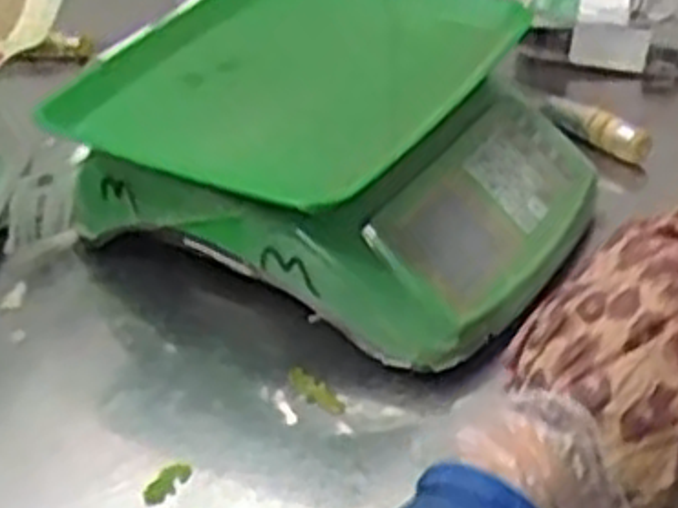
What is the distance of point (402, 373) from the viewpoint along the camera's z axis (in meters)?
0.694

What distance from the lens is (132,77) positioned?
2.564 ft

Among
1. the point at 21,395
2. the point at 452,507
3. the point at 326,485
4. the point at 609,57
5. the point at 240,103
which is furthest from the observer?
the point at 609,57

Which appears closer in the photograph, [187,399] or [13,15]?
[187,399]

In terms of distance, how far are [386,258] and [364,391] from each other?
0.077 meters

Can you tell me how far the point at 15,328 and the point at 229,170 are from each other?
0.163 meters

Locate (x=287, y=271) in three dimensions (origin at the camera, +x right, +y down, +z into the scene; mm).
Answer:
(-29, 10, 700)

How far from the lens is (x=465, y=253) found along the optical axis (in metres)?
0.712

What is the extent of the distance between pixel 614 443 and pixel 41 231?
19.57 inches

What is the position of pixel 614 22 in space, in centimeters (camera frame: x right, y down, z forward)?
(21.6, -18.1, 95.0)

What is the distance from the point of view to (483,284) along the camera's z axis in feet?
2.325

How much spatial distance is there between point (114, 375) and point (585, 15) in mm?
474

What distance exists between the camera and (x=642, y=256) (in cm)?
44.3

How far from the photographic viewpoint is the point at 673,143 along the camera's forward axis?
97.0cm

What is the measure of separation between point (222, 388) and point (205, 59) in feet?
0.771

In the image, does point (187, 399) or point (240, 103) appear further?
point (240, 103)

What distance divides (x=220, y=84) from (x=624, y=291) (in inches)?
17.12

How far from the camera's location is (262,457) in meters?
0.654

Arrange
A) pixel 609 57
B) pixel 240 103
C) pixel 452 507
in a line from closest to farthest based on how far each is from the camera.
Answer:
pixel 452 507, pixel 240 103, pixel 609 57

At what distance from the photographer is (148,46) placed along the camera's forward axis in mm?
814

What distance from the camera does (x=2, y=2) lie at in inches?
34.72

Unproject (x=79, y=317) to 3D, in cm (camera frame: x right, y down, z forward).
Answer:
(-16.2, 4.0, 76.9)

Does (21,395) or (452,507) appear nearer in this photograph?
(452,507)
